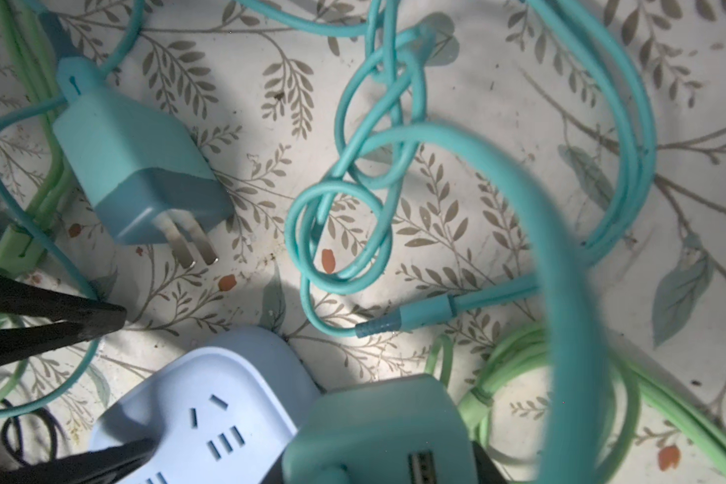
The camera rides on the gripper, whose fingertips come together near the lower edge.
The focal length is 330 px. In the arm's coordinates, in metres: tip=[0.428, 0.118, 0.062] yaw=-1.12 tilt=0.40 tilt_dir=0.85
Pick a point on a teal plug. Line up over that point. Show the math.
Teal plug: at (369, 431)
Spot straight below the gripper: (383, 459)
Offset right in the image: about 0.000 m
Offset up in the image: about 0.021 m
Image right, in the arm's axes = (cos(yaw), sin(yaw)) = (cos(-1.12), sin(-1.12)) = (0.436, -0.900)
Image up, in the arm's axes = (-sin(yaw), cos(yaw)) = (0.900, 0.436)
Move = offset right * image right + offset up * image up = 0.000 * (0.436, -0.900) + 0.021 * (0.900, 0.436) = (0.019, 0.009) m
New position = tip + move = (0.428, 0.118) + (0.019, 0.009) = (0.447, 0.127) m
Distance to move = sqrt(0.019^2 + 0.009^2) = 0.021 m
Lined up already (within 0.02 m)? 0.021 >= 0.02, so no
